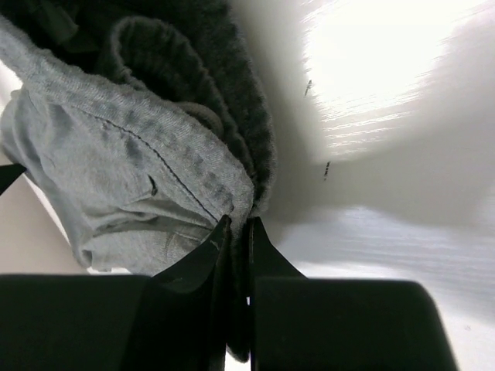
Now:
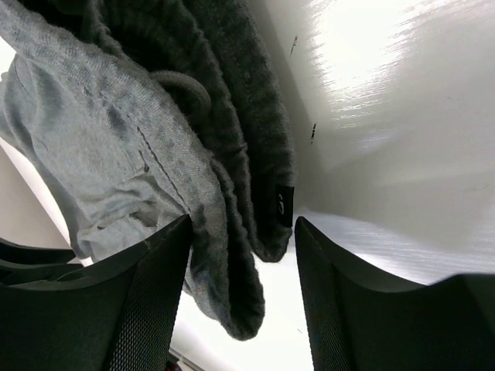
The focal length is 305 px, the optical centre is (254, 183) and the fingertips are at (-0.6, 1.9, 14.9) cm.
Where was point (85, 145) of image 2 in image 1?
[93, 165]
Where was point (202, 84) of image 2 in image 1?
[217, 115]
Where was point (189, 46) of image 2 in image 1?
[194, 82]
